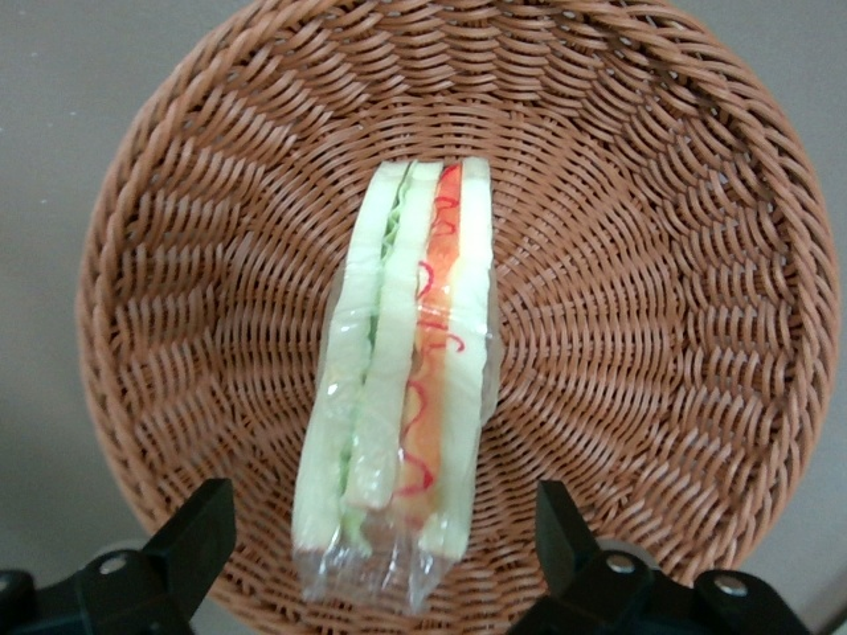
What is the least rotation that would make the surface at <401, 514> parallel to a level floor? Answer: 22 degrees
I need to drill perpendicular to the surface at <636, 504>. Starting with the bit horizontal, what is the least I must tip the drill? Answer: 28 degrees
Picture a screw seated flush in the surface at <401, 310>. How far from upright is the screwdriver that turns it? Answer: 44 degrees
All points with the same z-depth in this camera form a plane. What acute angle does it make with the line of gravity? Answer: 81 degrees
